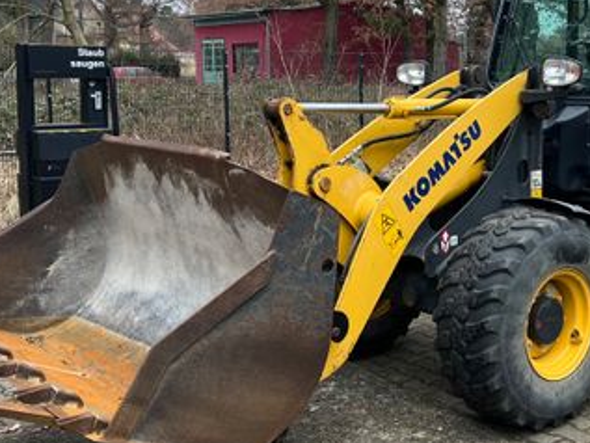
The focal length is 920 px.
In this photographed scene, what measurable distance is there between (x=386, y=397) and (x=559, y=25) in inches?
93.3

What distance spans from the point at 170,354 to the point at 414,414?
1.76 metres

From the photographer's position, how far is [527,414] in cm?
399

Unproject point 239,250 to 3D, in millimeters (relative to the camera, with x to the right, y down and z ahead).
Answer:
(-227, 118, 3882)

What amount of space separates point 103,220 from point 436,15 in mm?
20145

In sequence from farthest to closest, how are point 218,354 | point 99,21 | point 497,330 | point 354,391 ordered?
point 99,21 > point 354,391 > point 497,330 > point 218,354

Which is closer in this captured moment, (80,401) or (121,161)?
(80,401)

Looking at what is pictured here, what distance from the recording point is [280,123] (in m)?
3.68

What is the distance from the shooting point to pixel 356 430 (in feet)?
14.1

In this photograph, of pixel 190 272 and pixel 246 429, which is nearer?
pixel 246 429

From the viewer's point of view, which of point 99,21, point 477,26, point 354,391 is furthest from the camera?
point 99,21

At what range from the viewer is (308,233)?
347 centimetres

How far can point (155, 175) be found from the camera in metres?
4.27

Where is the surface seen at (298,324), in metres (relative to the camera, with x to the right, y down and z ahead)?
(0.02, 0.37, 3.37)

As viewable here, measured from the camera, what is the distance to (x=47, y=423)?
10.0 ft

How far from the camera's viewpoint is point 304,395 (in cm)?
335

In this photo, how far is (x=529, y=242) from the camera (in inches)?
153

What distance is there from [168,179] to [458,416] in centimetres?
176

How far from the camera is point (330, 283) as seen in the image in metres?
3.49

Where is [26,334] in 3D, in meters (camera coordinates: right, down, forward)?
(-1.17, 0.49, 4.24)

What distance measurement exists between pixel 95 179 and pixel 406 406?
6.17 ft

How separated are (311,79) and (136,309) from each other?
949 cm

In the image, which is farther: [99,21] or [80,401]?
[99,21]
